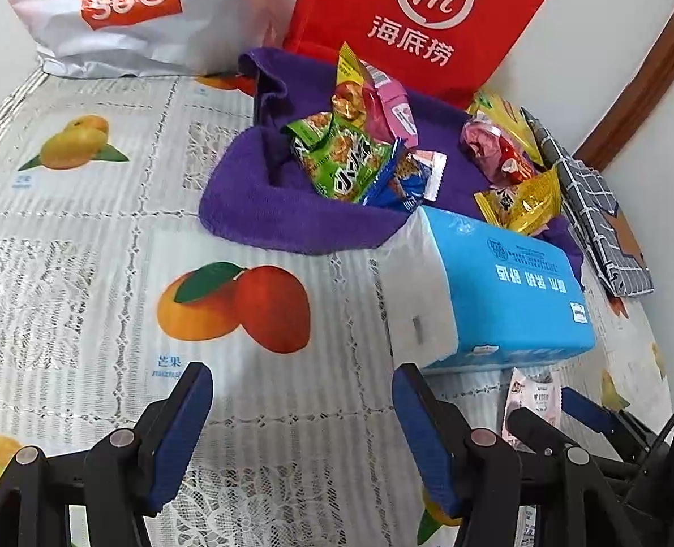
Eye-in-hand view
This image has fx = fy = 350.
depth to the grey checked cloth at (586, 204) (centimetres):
38.8
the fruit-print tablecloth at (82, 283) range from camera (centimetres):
14.7
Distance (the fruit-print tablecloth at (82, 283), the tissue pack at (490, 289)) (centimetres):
21.4
